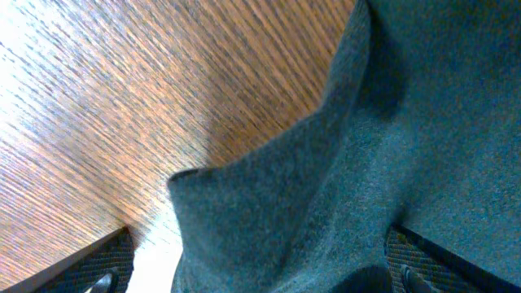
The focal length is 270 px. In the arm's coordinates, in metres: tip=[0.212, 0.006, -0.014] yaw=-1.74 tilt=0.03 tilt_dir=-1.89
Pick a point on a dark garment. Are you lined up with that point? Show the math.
Dark garment: pixel (402, 154)
Spot straight below the gripper: (259, 236)
Offset right in the picture ≈ 0.045 m
Offset up in the picture ≈ 0.035 m
Picture right, in the arm's axes = (cos(yaw), sin(yaw)) = (cos(-1.74), sin(-1.74)) = (-0.168, -0.986)
Picture up, in the arm's axes = (-sin(yaw), cos(yaw)) = (0.986, -0.168)
Move = offset right * picture right + offset up * picture up = 0.045 * (-0.168, -0.986) + 0.035 * (0.986, -0.168) = (0.027, -0.050) m
Target = tip + move = (0.212, 0.006) + (0.027, -0.050) = (0.239, -0.044) m
Length of the move = sqrt(0.027^2 + (-0.050)^2) = 0.057 m
Lined up (within 0.02 m)? 0.057 >= 0.02, so no
